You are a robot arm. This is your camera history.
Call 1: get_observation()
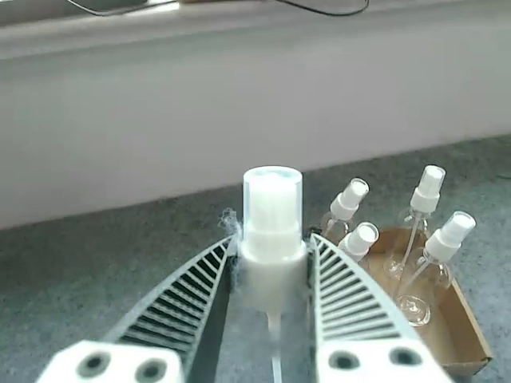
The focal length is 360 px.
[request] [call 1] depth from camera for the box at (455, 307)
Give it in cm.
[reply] Close to 35.9 cm.
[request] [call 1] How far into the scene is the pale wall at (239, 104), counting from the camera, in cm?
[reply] About 46.9 cm.
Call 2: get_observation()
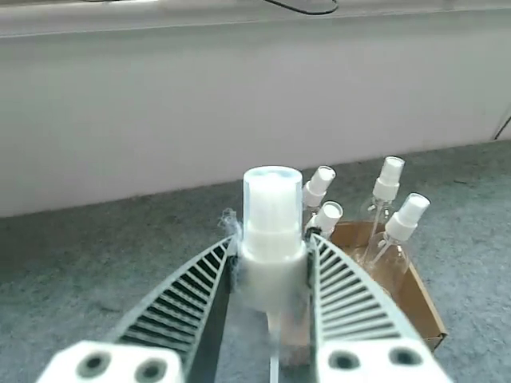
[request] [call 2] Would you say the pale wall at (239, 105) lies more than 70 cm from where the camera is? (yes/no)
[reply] No.
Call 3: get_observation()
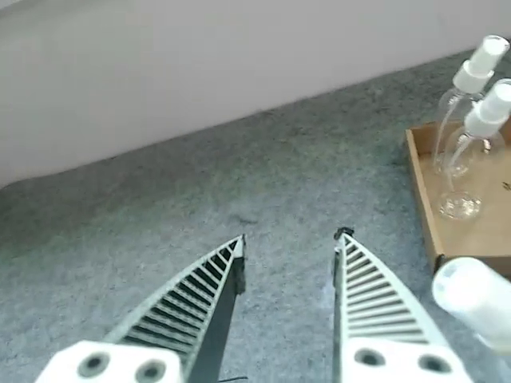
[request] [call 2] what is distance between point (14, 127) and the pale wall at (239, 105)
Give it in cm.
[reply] Roughly 28.1 cm in a straight line.
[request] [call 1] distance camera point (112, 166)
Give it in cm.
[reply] The camera is 47.9 cm from point (112, 166).
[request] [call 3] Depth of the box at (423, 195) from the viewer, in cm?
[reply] The depth is 31.6 cm.
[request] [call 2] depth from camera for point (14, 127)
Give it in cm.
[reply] About 43.7 cm.
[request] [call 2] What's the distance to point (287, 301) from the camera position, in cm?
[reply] Estimated at 12.5 cm.
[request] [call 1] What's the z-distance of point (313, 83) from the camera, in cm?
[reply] Close to 47.5 cm.
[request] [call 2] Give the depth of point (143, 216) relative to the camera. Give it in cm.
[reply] Point (143, 216) sits about 50.6 cm away.
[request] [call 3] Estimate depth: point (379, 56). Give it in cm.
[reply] 48.0 cm.
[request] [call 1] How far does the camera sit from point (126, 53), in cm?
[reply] The depth is 39.6 cm.
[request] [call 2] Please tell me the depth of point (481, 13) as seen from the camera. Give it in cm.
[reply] 51.8 cm from the camera.
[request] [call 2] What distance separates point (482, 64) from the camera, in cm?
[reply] Estimated at 57.4 cm.
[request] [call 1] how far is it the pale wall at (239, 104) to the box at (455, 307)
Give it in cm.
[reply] I get 33.4 cm.
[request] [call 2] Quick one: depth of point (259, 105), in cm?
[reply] It's 51.0 cm away.
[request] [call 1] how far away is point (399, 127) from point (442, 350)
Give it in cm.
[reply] The distance is about 32.5 cm.
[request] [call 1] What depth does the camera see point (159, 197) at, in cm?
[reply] Somewhere near 52.8 cm.
